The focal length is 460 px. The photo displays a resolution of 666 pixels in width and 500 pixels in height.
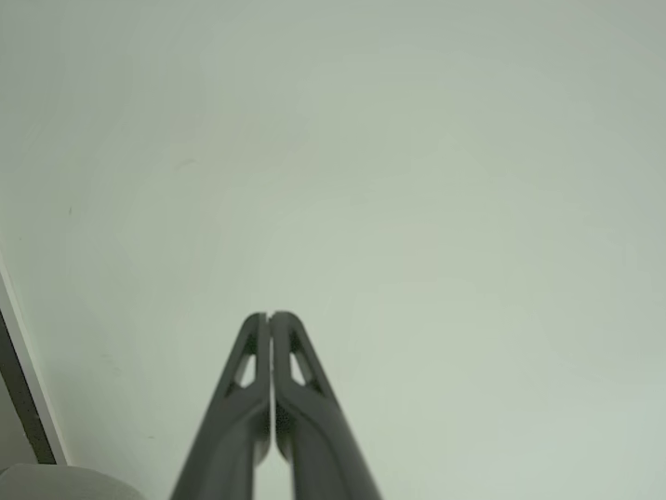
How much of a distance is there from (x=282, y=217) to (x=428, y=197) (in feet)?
0.673

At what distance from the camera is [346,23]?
56.0cm

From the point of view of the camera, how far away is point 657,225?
0.708 metres

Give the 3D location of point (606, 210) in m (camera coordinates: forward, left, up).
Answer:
(0.695, -0.378, 0.052)

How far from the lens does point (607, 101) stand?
628mm

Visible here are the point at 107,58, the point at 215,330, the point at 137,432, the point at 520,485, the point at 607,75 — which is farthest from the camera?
the point at 520,485

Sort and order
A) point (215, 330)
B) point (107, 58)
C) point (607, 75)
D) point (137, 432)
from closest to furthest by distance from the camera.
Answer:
point (107, 58) → point (607, 75) → point (215, 330) → point (137, 432)

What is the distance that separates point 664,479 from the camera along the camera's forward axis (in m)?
0.985

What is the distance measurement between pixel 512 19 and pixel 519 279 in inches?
14.15

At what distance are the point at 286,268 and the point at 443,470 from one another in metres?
0.570

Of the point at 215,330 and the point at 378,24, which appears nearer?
the point at 378,24

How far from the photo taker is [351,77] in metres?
0.587

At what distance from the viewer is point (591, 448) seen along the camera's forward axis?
0.922 meters

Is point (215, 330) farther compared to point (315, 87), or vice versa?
point (215, 330)

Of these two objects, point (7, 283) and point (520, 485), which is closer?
point (7, 283)

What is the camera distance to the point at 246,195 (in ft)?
2.089

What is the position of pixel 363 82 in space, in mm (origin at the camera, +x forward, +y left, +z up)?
(591, -35, 206)

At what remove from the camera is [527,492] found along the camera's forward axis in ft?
3.213

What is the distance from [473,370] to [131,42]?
724 mm

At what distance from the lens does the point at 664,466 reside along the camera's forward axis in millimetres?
964

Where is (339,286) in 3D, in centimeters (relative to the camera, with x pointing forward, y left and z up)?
(71.6, -0.9, -5.7)

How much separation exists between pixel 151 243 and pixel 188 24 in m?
0.297

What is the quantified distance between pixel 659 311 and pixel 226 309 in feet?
2.240
